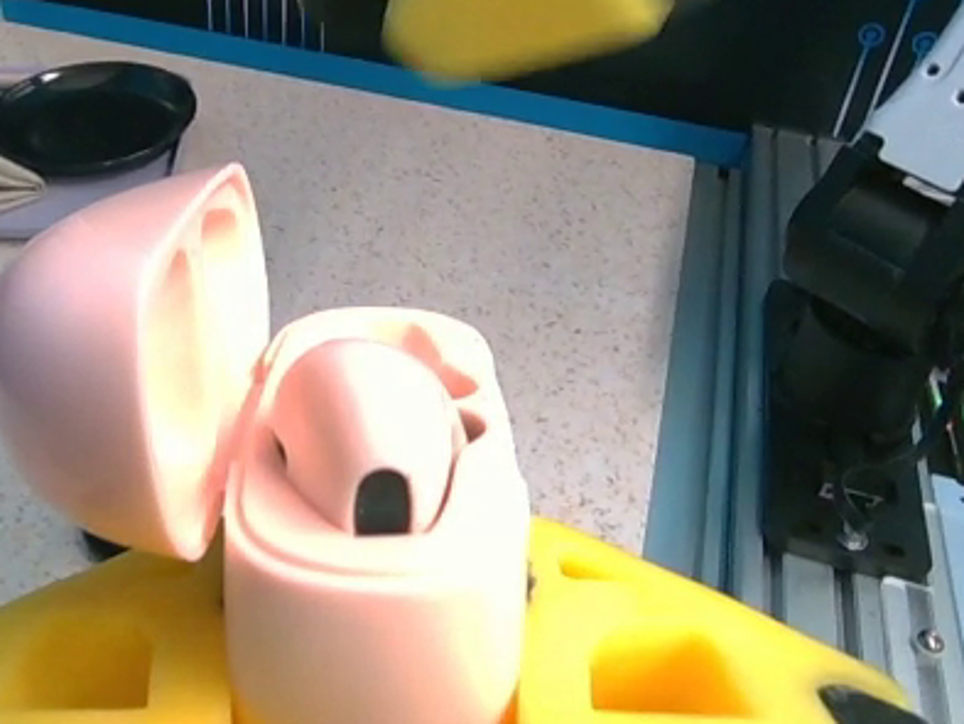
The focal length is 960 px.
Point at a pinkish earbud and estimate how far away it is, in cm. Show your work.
Pixel: (366, 423)
Endpoints: (275, 436), (457, 436)
Span in pixels = 457 − 275 = 182 px
Physical span ≈ 1.2 cm
Distance = focal length × physical span ÷ span in pixels = 960 × 1.2 ÷ 182 = 6.3 cm
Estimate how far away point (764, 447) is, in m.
0.477
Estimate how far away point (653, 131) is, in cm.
76.9
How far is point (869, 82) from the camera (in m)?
0.705
